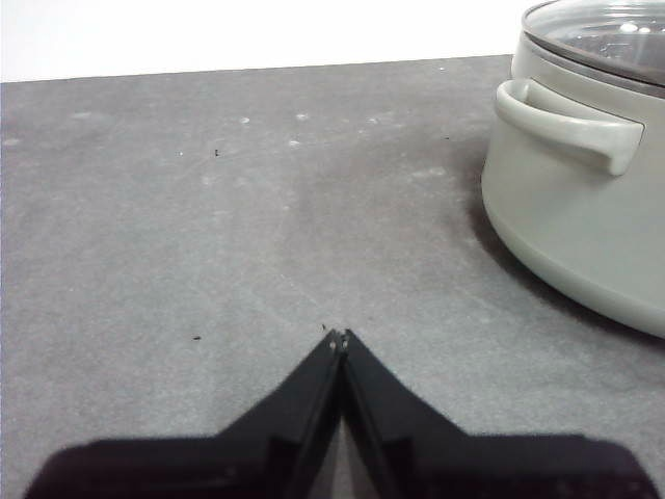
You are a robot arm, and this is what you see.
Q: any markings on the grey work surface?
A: Small dark specks and pale scuffs
Q: The spot at pixel (x=384, y=125) is how far from the camera (mm)? Answer in a sentence.
A: The picture puts the spot at pixel (x=384, y=125) at a depth of 523 mm.
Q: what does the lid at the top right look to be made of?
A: Clear glass or plastic, with a rim
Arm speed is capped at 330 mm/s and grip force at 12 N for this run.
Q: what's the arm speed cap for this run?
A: The arm speed is capped at 330 mm/s.
Q: distance camera the point near (x=208, y=229)
Report lengths in mm. Answer in a sentence.
A: From the viewpoint of this photo, the point near (x=208, y=229) is 360 mm away.
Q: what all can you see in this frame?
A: A pale pot-like container with a clear lid on a grey surface, plus the dark gripper fingers at the bottom.
